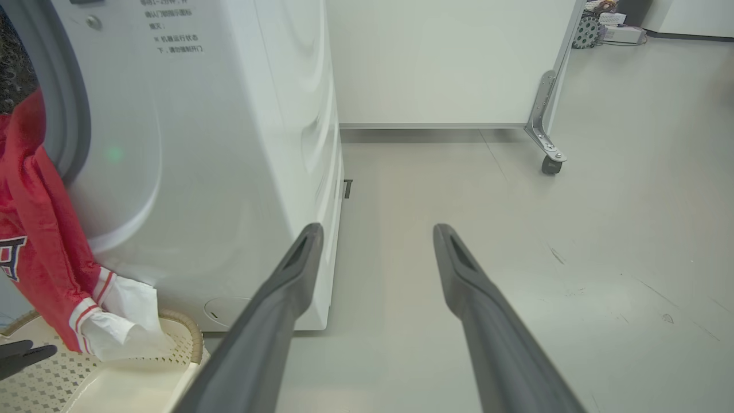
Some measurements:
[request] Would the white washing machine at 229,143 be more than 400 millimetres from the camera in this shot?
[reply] no
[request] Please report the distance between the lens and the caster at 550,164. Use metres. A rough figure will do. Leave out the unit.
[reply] 0.74
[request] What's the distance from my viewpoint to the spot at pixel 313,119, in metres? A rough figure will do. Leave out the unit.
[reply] 0.40
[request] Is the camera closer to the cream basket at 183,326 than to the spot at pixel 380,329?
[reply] yes
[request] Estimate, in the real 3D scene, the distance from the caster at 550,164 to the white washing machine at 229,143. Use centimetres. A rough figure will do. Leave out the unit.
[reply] 80
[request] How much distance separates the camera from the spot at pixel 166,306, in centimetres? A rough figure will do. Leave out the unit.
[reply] 38
